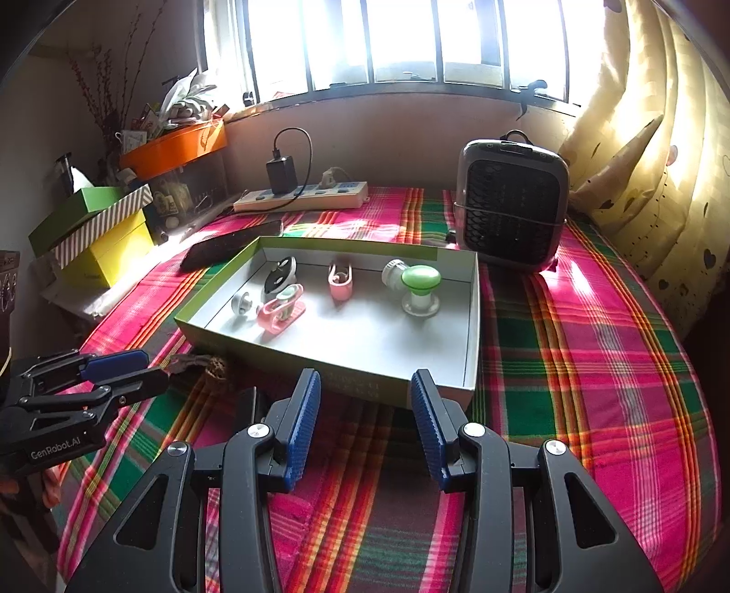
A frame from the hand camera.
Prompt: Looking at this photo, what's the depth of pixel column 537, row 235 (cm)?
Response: 22.9

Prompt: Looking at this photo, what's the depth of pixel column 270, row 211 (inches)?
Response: 18.6

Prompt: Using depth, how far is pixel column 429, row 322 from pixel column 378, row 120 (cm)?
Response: 46.7

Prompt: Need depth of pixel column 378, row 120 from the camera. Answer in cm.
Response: 48.1

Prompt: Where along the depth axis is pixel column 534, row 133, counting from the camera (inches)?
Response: 15.9

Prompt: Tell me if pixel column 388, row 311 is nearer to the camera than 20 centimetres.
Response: no

